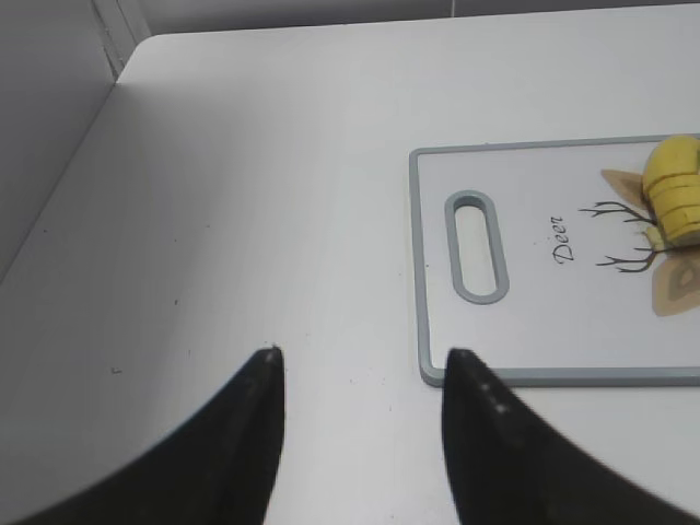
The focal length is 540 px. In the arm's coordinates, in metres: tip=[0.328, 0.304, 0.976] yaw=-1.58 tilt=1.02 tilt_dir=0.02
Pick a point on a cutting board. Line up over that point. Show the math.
Cutting board: at (418, 275)
Spot straight below the gripper: below the image
Offset right in the image ≈ 0.035 m
Offset up in the image ≈ 0.179 m
Image right, in the arm's axes = (cos(yaw), sin(yaw)) = (cos(-1.58), sin(-1.58)) = (-0.009, -1.000)
Image up, in the arm's axes = (-sin(yaw), cos(yaw)) = (1.000, -0.009)
Move = offset right · image right + offset up · image up = 0.035 · (-0.009, -1.000) + 0.179 · (1.000, -0.009) = (0.179, -0.037) m
Target = tip + move = (0.328, 0.304) + (0.179, -0.037) = (0.507, 0.267) m
Distance to move = √(0.179² + (-0.037)²) = 0.183 m
Lined up to begin with (within 0.02 m)? 0.183 ≥ 0.02, so no
